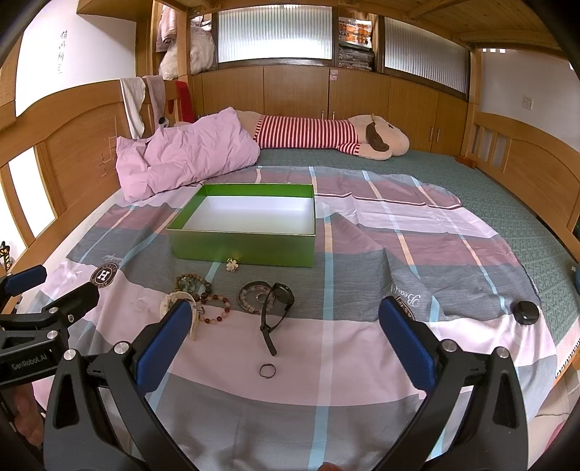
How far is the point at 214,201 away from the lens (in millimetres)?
549

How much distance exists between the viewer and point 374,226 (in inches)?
19.75

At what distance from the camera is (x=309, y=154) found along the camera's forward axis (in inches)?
39.20

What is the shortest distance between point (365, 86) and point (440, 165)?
632mm

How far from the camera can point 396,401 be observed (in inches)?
7.70

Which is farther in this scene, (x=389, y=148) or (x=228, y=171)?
(x=389, y=148)

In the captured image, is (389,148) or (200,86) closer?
(389,148)

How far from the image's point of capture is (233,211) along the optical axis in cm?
54.8

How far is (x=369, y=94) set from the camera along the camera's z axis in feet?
3.533

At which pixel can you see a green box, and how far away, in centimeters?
[243, 246], 37.7 centimeters

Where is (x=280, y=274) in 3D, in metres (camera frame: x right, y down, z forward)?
(-0.011, 0.066, 0.386)

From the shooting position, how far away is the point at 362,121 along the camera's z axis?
3.306 ft

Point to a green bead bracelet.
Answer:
(189, 283)

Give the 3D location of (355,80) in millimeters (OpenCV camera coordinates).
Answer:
(399, -916, 1035)

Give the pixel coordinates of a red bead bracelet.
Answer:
[216,309]

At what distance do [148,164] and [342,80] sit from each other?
111.2 centimetres

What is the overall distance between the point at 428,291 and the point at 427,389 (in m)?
0.323

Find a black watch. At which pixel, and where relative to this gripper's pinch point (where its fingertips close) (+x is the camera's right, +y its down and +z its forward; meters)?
[277, 308], offset (-0.015, 0.073, 0.198)

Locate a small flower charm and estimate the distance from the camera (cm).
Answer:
[232,265], 38.8 cm

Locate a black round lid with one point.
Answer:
(526, 312)

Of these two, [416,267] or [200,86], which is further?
[200,86]

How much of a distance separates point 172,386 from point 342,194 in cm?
60.7

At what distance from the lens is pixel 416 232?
48.1 centimetres
